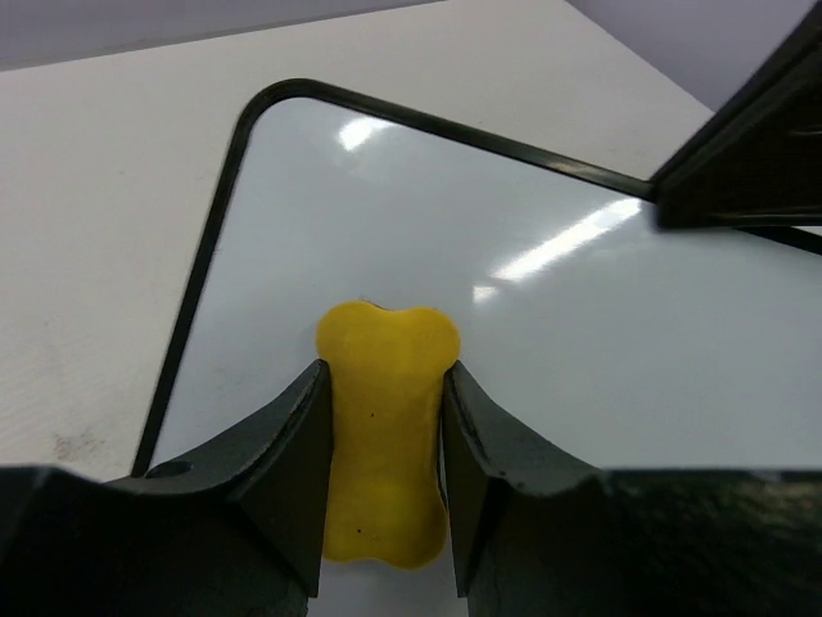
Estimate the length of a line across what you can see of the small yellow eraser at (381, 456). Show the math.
True size: about 6.9 cm
Edge pixels: (377, 561), (389, 310)
Size in pixels = sqrt((389 - 377)^2 + (561 - 310)^2) = 251 px
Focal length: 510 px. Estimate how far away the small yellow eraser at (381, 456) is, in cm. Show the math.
Distance = focal length * true size / size in pixels = 510 * 6.9 / 251 = 14.0 cm
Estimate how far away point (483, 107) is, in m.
0.430
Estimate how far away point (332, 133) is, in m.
0.151
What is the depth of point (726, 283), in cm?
16.5
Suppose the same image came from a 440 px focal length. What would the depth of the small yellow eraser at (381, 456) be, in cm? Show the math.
Distance = focal length * true size / size in pixels = 440 * 6.9 / 251 = 12.1 cm
